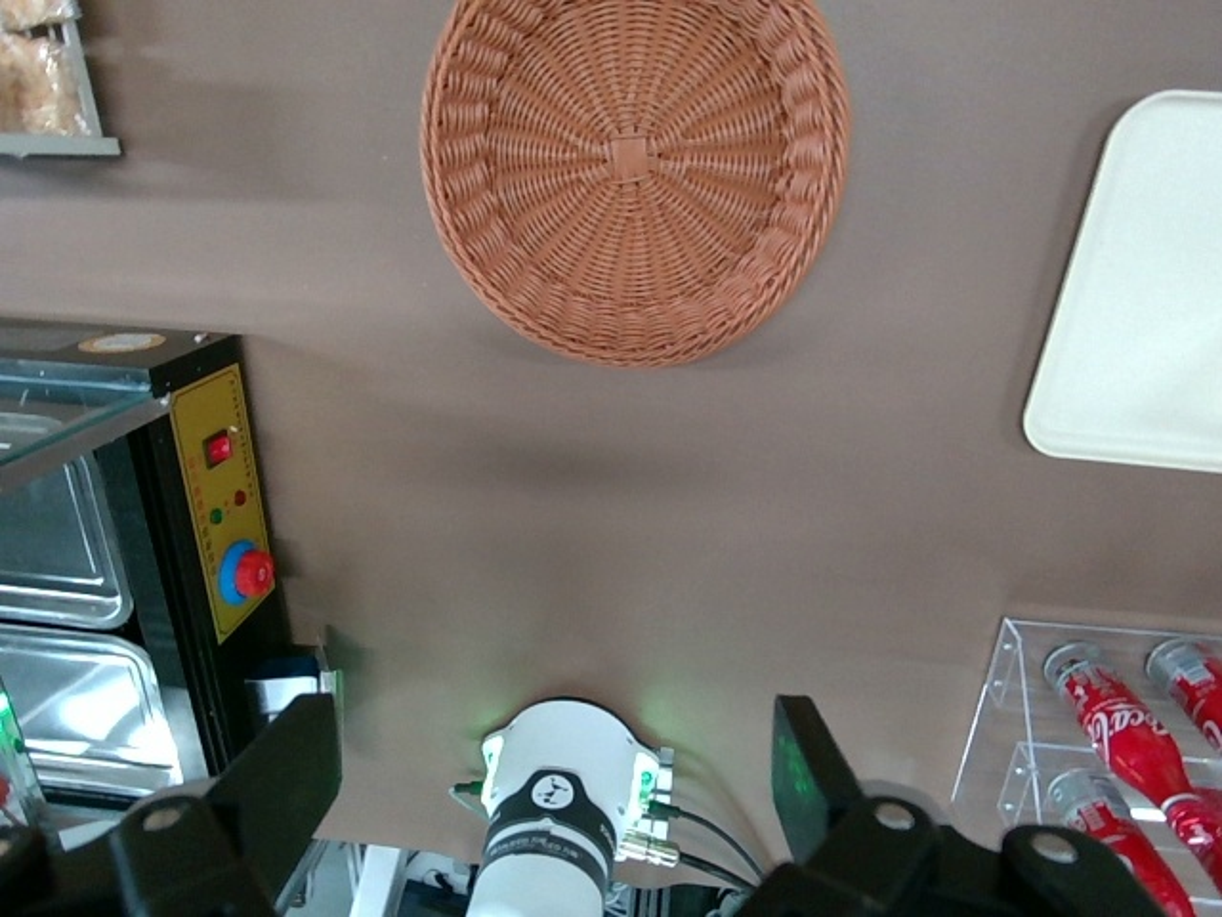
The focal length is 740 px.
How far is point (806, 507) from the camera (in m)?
0.649
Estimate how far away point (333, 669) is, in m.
0.783
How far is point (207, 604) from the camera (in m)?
0.624
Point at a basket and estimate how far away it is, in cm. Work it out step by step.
Pixel: (634, 157)
Endpoints: (426, 183), (841, 183)
Apparent span = 841 - 426 = 415 px
Physical span ≈ 28.6 cm
Distance from the camera = focal length * physical span / apparent span = 740 * 28.6 / 415 = 51.0 cm
